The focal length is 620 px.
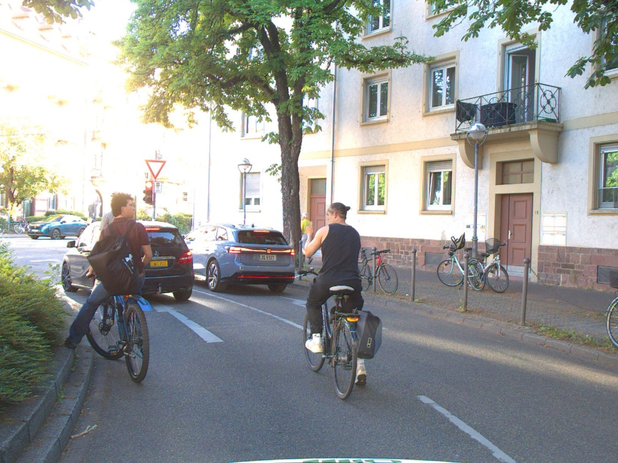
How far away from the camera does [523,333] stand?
30.5 ft

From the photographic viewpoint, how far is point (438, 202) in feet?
66.4

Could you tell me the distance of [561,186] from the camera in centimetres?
1590

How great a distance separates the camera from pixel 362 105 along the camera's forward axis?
22646 millimetres

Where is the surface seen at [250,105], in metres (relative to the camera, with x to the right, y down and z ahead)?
(-2.06, -4.21, 21.95)

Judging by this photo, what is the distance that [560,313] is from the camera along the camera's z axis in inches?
428

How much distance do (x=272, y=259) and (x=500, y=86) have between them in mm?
8600

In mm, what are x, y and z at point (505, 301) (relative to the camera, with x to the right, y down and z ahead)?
(3999, 1349, 12628)

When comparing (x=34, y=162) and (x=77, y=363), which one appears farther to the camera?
(x=34, y=162)

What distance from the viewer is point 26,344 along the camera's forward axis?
4.91m

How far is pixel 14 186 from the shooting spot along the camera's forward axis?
47.7 m

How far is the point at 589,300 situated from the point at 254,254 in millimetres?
7122

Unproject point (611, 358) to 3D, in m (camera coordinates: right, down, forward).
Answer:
(3.76, 1.51, 7.70)

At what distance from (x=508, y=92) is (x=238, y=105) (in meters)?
9.40

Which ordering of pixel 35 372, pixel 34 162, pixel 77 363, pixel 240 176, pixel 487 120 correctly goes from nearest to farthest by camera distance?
1. pixel 35 372
2. pixel 77 363
3. pixel 487 120
4. pixel 240 176
5. pixel 34 162

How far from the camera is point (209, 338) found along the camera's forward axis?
28.1ft

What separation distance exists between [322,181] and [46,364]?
69.9ft

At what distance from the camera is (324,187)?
86.0 feet

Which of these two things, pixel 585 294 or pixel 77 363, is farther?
pixel 585 294

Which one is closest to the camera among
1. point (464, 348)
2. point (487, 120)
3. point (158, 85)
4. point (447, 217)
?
point (464, 348)

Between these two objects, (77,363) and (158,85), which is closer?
(77,363)

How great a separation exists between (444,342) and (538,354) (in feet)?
4.10

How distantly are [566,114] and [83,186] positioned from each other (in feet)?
179
